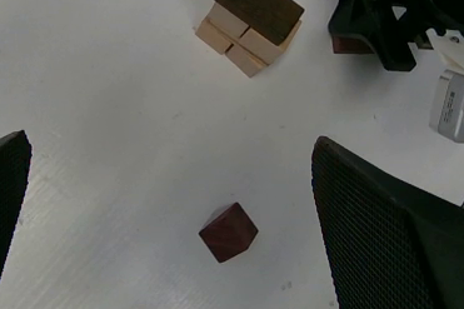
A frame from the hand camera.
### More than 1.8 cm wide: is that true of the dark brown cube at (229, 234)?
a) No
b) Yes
b) Yes

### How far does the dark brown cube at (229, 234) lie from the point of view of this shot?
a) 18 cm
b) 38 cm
b) 38 cm

